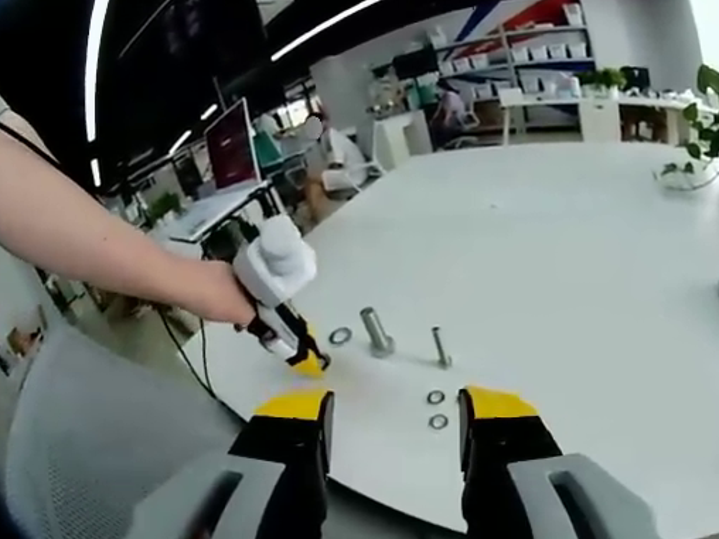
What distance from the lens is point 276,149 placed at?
2.131 metres

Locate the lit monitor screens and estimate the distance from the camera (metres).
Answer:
(231,143), 0.777 metres

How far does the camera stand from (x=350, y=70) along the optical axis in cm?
501.0

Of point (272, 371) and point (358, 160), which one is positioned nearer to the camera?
point (272, 371)

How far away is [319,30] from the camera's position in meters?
3.820

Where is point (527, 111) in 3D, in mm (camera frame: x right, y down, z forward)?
(2733, -2638, 3889)

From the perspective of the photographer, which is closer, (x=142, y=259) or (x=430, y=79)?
(x=142, y=259)

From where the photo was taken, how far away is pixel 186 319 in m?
2.095

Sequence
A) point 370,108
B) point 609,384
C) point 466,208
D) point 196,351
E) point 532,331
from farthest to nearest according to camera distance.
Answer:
point 370,108
point 466,208
point 196,351
point 532,331
point 609,384

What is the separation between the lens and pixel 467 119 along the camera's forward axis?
4.105 meters

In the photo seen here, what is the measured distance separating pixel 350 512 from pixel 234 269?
262 mm

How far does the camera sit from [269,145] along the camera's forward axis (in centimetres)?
213.8

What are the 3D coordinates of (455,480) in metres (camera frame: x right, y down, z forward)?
(0.078, 0.186, 0.205)

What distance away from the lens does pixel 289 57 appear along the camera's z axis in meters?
4.689

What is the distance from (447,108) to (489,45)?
1.768 m

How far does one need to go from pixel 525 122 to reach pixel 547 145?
422.9cm

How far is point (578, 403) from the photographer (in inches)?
8.20

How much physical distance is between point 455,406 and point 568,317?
0.178 metres
